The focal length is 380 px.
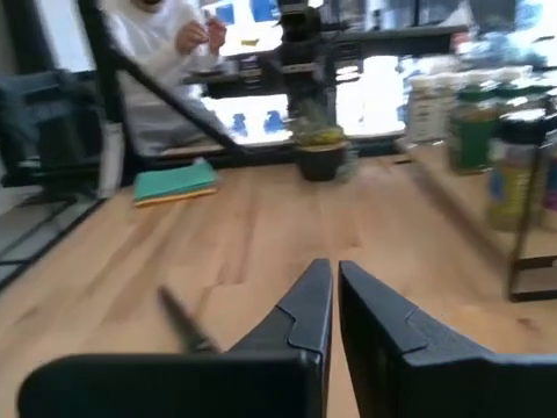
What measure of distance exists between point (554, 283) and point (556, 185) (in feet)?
0.286

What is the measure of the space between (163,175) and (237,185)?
13.9 cm

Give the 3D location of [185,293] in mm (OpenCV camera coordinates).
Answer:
(-92, 83, 377)

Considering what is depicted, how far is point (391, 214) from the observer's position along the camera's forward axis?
1.553 ft

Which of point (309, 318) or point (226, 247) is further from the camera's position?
point (226, 247)

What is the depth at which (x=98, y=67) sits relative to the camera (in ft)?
2.233

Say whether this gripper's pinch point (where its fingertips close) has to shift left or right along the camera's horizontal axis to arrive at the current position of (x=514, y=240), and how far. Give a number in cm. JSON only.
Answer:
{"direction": "right", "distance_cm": 18.7}

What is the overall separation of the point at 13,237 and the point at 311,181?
433mm

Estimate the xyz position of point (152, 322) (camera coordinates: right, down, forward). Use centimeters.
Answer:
(-11.3, 10.2, 34.3)

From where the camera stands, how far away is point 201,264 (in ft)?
1.382

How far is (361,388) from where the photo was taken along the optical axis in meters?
0.079

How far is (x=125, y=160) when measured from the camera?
0.750 meters

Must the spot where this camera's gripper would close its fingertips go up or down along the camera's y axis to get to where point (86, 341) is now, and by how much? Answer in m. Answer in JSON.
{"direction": "down", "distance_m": 0.096}

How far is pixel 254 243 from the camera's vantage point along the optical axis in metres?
0.447

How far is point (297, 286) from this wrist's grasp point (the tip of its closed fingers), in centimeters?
2.6

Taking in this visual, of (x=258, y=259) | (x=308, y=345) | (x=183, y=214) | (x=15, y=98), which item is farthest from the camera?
(x=15, y=98)

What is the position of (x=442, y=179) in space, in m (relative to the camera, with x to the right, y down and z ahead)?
(0.200, -0.036, 0.446)

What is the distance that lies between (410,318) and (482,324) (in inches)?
10.78

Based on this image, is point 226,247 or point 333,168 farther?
point 333,168

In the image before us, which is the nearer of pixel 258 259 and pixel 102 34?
pixel 258 259

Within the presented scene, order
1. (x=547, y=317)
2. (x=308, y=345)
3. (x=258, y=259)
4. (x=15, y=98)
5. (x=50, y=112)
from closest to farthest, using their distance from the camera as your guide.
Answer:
(x=308, y=345) → (x=547, y=317) → (x=258, y=259) → (x=15, y=98) → (x=50, y=112)

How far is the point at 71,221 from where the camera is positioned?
1.864 feet

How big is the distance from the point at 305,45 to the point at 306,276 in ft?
1.630

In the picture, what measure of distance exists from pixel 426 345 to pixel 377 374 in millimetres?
14

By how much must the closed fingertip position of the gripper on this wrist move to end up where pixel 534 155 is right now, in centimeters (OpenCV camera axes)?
(19.8, -6.4, 19.4)

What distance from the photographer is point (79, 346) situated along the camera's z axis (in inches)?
12.84

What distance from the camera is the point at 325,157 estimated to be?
607mm
